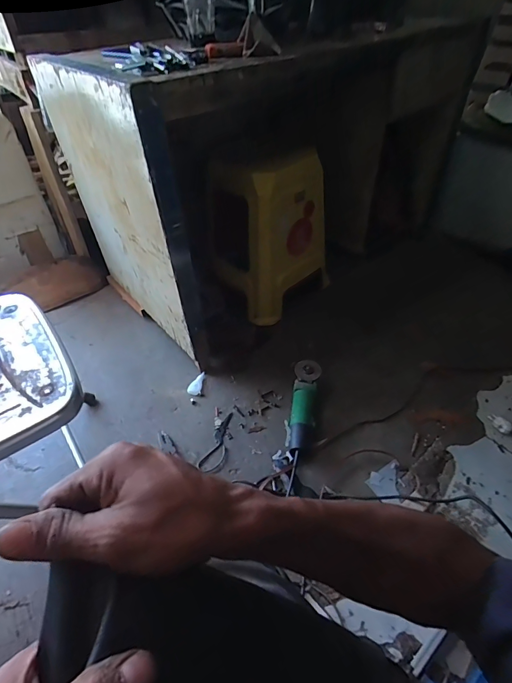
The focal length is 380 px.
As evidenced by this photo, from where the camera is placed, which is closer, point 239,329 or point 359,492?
point 359,492

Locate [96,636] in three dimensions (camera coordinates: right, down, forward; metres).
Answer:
(-0.084, 0.155, 0.198)

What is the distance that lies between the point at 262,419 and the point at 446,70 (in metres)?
1.098

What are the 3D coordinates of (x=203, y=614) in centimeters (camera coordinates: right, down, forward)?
(-3.7, 19.6, 27.0)

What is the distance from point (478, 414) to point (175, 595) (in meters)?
1.026

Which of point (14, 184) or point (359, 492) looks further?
point (14, 184)

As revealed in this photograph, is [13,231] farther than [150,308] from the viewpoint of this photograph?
Yes

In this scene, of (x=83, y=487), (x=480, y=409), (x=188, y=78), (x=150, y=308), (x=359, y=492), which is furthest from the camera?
(x=150, y=308)

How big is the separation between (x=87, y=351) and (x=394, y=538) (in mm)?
1117

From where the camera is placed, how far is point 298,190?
1038 mm

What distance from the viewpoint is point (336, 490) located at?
890 mm

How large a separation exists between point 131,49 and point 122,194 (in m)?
0.276

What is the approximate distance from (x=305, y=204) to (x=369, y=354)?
479 mm

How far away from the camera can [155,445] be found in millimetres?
957

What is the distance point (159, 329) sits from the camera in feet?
3.999

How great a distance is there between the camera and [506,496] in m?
0.873

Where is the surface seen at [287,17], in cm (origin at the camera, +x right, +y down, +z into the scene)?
(8.4, -85.6, 99.3)

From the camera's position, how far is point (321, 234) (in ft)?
3.926

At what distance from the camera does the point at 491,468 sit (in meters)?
0.927

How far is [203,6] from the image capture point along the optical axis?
0.864 meters

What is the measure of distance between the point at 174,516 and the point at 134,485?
30 mm

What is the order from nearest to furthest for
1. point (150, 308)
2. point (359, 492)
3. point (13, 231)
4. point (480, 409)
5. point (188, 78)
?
point (188, 78) < point (359, 492) < point (480, 409) < point (150, 308) < point (13, 231)

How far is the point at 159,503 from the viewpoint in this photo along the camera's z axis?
210mm
